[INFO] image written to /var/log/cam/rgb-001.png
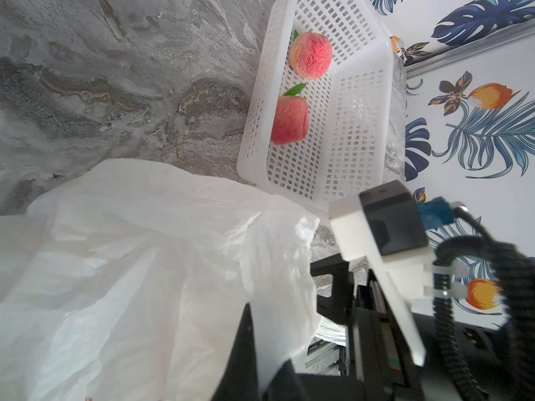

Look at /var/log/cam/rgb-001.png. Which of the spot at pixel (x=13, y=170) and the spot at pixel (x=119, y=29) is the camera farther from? the spot at pixel (x=119, y=29)
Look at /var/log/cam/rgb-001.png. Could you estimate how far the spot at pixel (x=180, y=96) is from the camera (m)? 0.266 m
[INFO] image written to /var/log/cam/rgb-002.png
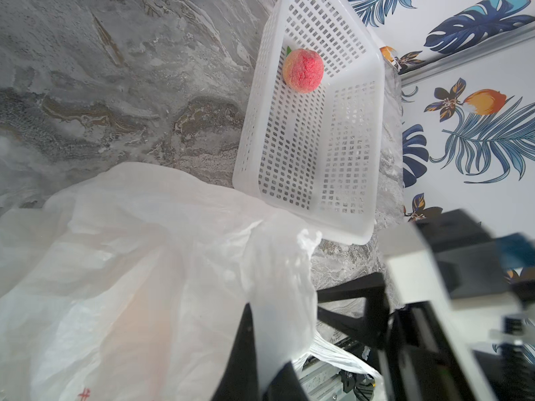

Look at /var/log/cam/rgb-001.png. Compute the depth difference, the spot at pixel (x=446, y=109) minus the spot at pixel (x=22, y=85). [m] 0.551 m
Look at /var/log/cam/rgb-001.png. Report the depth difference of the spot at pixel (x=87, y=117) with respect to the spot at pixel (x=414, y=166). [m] -0.588 m
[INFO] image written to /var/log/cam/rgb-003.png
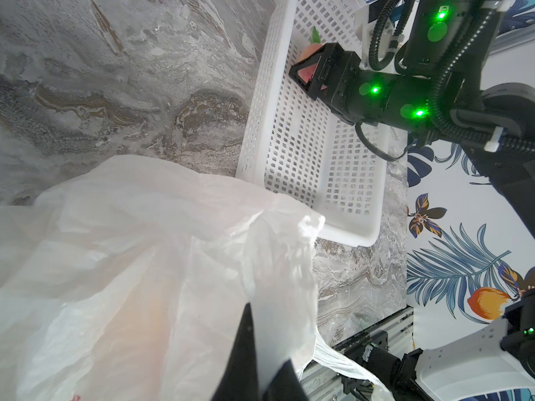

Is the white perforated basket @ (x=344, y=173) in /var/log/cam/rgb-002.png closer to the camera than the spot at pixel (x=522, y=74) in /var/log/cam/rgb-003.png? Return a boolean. true
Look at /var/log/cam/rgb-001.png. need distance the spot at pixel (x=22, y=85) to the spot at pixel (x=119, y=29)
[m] 0.103 m
